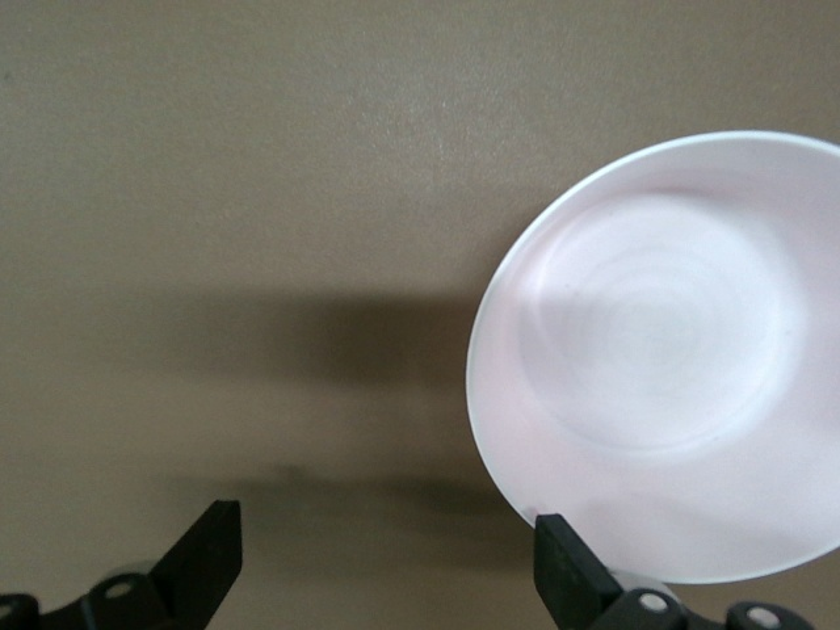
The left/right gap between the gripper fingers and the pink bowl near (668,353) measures 3.6 in to the right.
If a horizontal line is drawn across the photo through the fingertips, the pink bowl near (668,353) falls above it.
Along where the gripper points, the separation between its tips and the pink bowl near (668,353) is 0.4 in.
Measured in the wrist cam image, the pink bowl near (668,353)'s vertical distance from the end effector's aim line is 2.0 in up.
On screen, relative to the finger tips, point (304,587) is lower.
